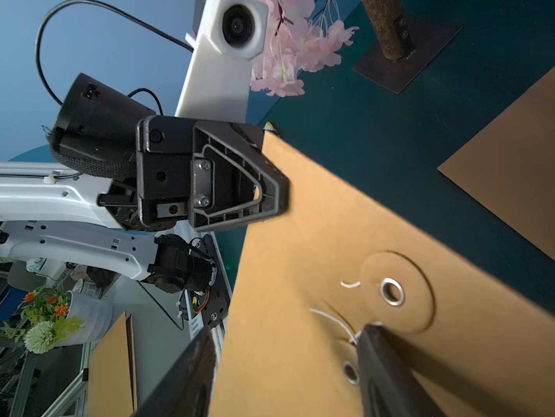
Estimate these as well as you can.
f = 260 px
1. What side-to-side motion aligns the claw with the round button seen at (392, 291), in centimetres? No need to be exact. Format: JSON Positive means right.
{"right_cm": 4}
